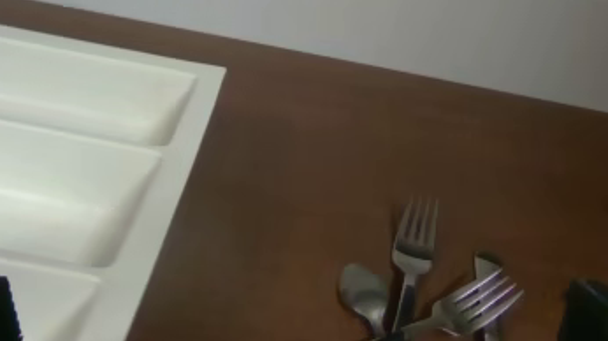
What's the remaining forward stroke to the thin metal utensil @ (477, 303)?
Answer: 0.188 metres
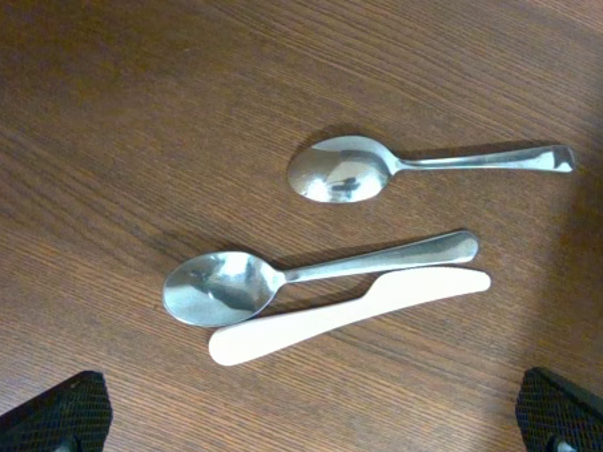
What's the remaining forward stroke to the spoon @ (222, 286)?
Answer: 0.135 metres
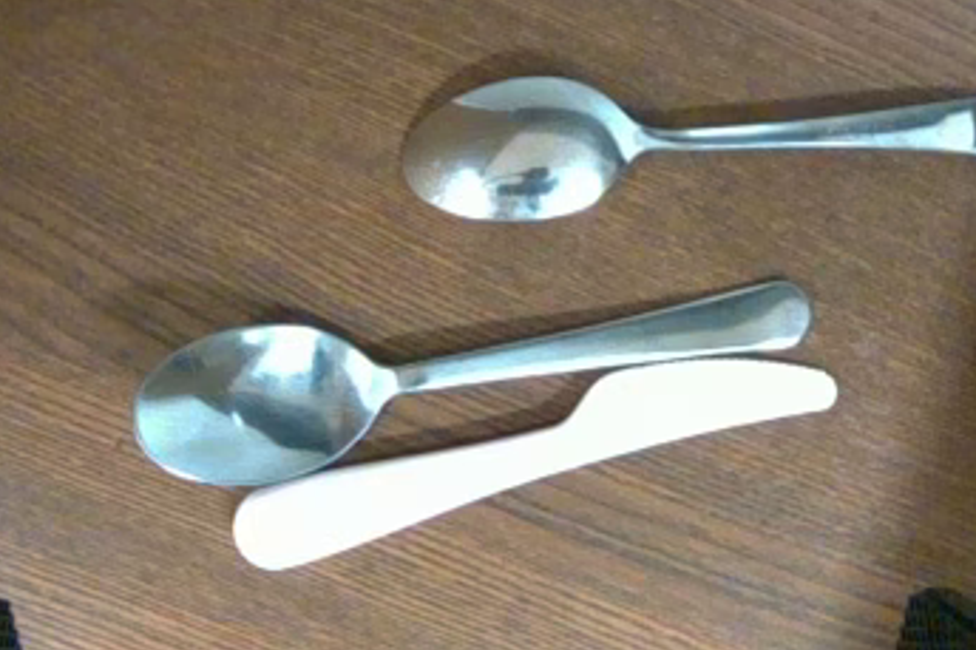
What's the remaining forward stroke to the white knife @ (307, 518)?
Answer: 0.131 metres
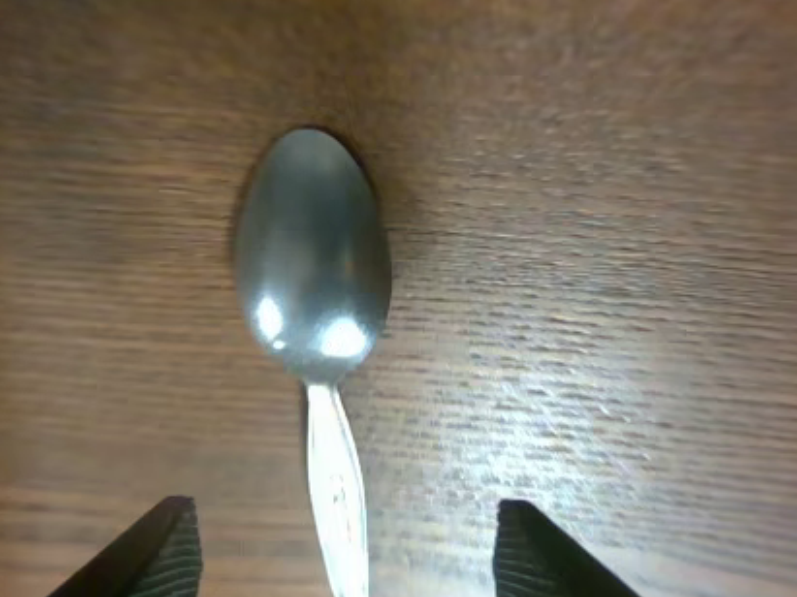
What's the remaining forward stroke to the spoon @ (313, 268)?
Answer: 0.031 metres
